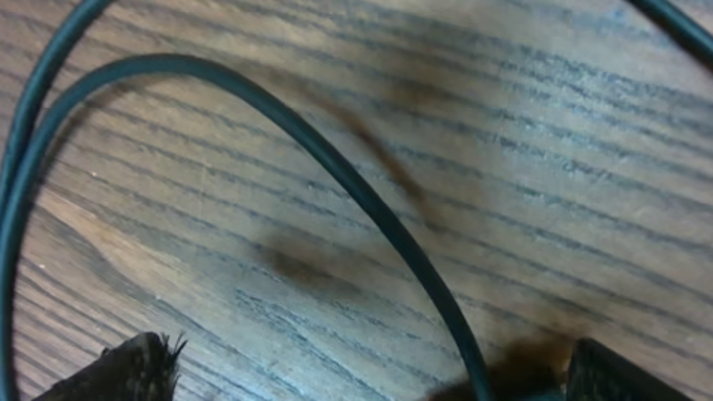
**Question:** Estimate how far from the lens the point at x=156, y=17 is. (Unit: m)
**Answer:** 0.122 metres

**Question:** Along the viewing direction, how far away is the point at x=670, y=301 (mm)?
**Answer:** 110 millimetres

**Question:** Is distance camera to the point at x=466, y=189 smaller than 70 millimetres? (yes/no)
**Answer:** no

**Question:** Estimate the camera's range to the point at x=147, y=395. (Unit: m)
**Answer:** 0.085 metres

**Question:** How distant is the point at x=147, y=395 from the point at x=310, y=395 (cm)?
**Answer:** 5.3 centimetres

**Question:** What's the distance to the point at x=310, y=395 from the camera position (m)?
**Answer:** 0.129 metres

